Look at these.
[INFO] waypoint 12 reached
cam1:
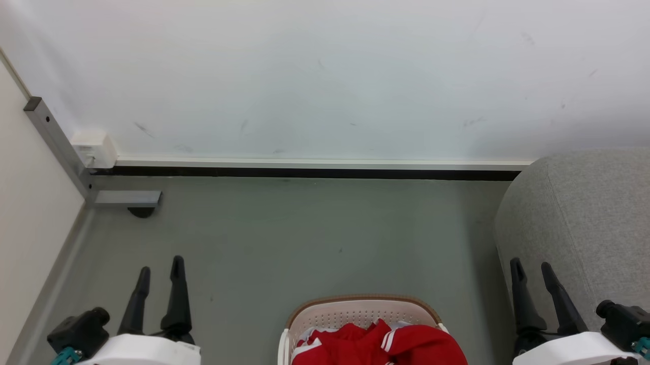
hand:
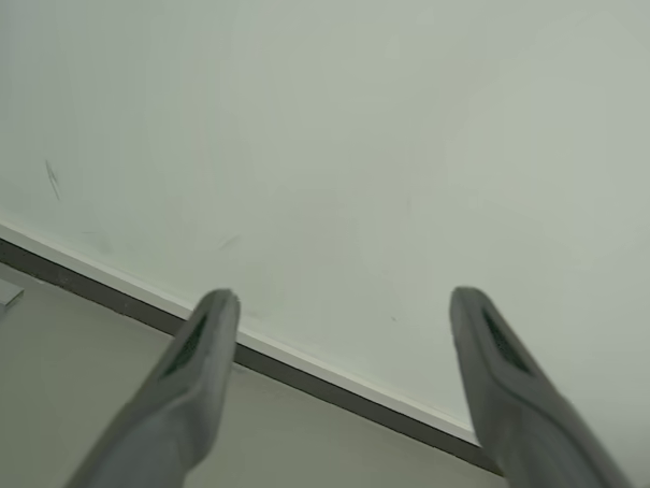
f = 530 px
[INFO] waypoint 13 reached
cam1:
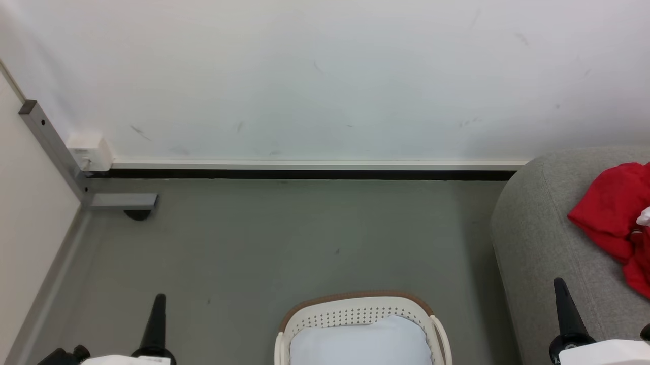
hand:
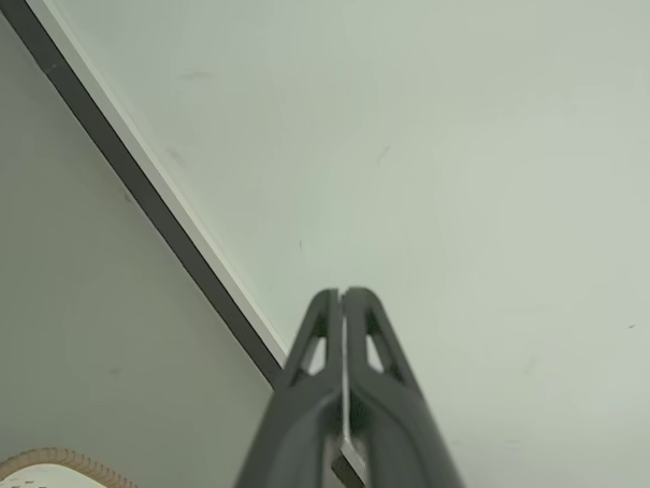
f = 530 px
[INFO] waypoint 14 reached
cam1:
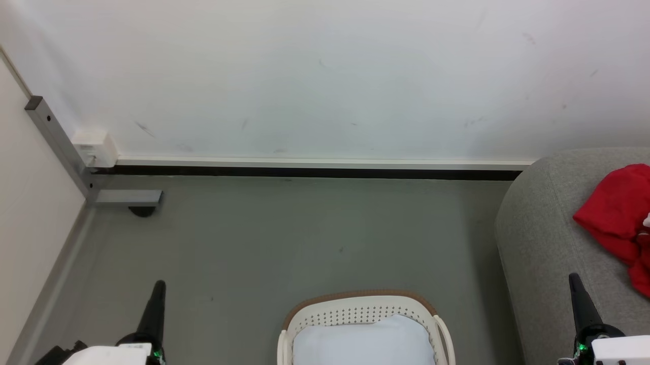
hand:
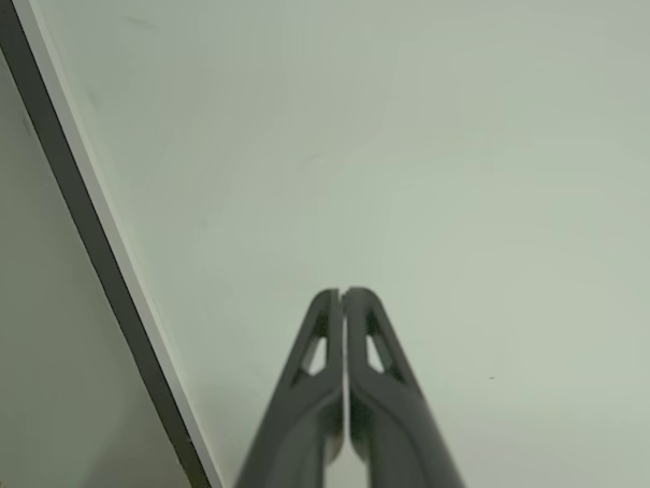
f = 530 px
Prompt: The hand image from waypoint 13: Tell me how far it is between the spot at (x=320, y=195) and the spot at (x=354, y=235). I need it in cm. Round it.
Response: ~8 centimeters

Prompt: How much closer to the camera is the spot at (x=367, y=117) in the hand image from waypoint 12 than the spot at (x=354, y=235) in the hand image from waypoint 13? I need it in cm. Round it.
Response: 10 centimeters

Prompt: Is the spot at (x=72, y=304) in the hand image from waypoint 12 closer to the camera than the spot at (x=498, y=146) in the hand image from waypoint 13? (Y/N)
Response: N

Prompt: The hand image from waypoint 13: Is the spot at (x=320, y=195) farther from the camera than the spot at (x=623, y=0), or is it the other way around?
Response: the spot at (x=320, y=195)

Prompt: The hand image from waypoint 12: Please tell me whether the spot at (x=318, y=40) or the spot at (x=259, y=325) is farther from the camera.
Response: the spot at (x=259, y=325)

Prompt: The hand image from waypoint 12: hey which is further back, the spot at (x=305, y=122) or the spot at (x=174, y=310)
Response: the spot at (x=174, y=310)

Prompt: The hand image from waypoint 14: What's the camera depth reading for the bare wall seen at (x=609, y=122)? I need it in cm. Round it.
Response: ~66 centimeters

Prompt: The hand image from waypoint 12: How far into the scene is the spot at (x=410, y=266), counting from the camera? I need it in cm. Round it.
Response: ~76 centimeters

